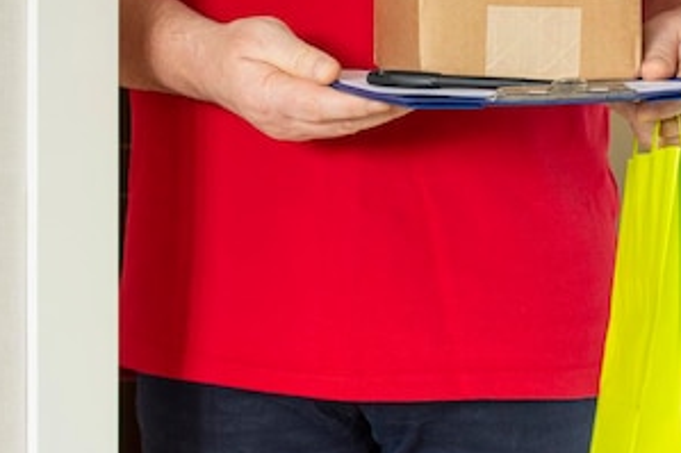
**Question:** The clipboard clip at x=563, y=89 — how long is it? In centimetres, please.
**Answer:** about 8.8 cm

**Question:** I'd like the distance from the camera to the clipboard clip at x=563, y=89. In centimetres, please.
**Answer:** about 158.5 cm

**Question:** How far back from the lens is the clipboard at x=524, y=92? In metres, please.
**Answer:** about 1.555 m

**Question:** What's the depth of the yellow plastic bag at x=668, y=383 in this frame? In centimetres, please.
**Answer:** about 172.6 cm

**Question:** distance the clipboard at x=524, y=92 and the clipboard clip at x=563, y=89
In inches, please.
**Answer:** about 1.5 in

